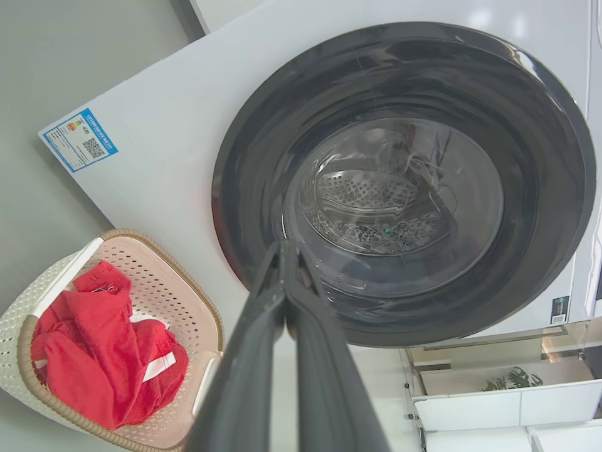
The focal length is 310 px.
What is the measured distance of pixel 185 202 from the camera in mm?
476

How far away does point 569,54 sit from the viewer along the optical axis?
1.040 ft

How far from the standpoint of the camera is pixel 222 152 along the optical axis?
1.291 ft

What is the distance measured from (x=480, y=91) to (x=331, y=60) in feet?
0.51

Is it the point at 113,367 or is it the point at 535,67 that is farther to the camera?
the point at 113,367

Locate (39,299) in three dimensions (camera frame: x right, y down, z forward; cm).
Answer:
(-27.3, 7.7, 29.4)

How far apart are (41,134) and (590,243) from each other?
2.752ft

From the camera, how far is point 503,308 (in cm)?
47.0

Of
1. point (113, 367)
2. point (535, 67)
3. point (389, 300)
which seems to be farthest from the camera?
point (389, 300)

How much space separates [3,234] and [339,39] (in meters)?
0.51

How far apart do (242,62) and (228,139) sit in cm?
8.9

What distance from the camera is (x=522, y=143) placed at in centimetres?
34.3

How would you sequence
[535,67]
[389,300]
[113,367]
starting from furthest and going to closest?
[389,300]
[113,367]
[535,67]

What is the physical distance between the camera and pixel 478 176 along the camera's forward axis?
0.40 metres

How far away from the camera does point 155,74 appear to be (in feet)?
1.26

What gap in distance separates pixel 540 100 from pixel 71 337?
619 mm

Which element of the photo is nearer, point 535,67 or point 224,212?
point 535,67

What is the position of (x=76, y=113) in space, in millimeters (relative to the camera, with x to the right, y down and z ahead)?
(-322, -163, 422)

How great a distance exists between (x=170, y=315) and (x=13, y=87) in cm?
45.5

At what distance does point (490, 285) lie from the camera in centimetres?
46.3

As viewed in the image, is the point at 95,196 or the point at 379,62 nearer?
the point at 379,62

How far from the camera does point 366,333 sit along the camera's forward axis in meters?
0.56

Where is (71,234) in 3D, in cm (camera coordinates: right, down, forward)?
(-38.8, 1.4, 49.1)
